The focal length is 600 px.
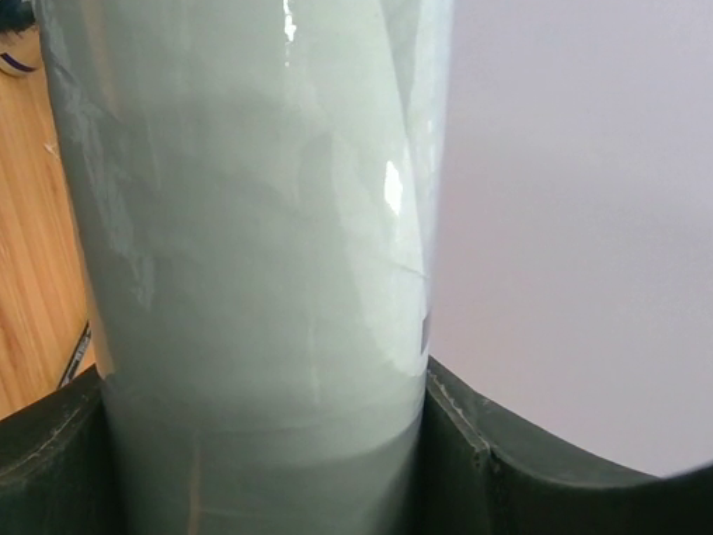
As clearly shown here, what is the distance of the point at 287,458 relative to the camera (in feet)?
0.27

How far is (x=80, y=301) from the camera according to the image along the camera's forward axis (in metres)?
0.39

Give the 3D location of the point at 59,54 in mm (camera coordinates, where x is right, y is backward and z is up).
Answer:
(-36, -70, 26)

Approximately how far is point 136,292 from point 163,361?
0.01 meters

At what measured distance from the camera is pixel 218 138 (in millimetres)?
67

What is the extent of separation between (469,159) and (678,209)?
0.592 feet

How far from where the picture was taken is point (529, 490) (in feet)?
0.23

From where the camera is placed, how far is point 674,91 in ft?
1.83

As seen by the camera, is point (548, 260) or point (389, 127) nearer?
point (389, 127)

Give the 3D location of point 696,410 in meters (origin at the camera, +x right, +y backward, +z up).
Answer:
(0.288, -0.555, -0.124)

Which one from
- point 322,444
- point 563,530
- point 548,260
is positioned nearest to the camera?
point 563,530

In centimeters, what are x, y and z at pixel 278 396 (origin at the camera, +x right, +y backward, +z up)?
(-1.0, -7.9, -1.7)

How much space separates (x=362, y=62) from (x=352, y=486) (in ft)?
0.19

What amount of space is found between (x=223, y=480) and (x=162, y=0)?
62mm

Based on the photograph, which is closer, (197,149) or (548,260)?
(197,149)

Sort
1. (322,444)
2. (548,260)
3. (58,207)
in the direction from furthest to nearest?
1. (548,260)
2. (58,207)
3. (322,444)

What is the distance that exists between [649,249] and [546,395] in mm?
157

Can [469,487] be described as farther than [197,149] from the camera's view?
Yes

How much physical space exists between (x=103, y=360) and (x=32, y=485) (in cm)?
2.1

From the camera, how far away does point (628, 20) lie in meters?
0.57

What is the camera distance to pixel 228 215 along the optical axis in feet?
0.23

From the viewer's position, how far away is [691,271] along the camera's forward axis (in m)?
0.56

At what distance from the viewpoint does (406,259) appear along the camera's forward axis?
8.4 cm
